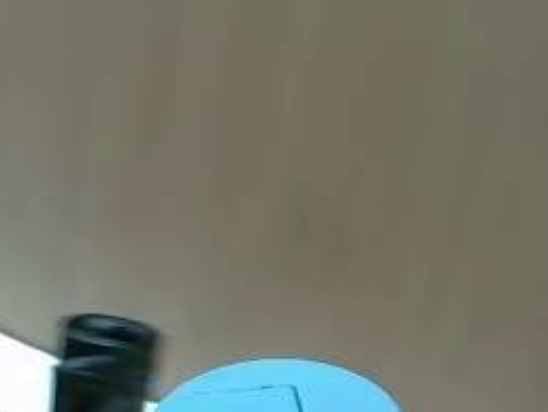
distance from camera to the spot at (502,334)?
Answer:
48.4 cm
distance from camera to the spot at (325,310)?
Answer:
53.2 cm
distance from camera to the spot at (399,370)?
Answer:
52.1 cm
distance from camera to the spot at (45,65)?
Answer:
56.7 cm
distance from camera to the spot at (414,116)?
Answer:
46.7 cm
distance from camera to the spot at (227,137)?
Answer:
52.4 cm
